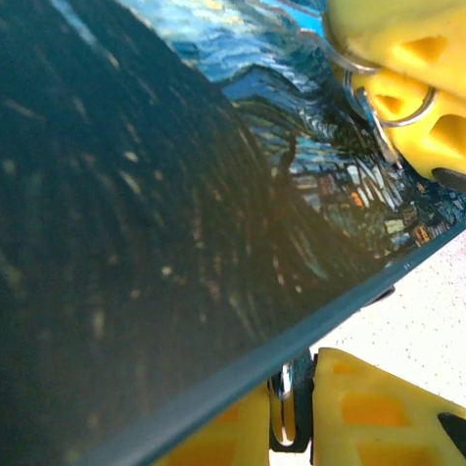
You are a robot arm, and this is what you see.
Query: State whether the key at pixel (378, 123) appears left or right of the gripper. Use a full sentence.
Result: To line up with the key at pixel (378, 123), the gripper must shift right.
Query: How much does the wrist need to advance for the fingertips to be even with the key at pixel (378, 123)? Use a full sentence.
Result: The remaining forward travel before the fingers are even with the key at pixel (378, 123) is 0.6 cm.
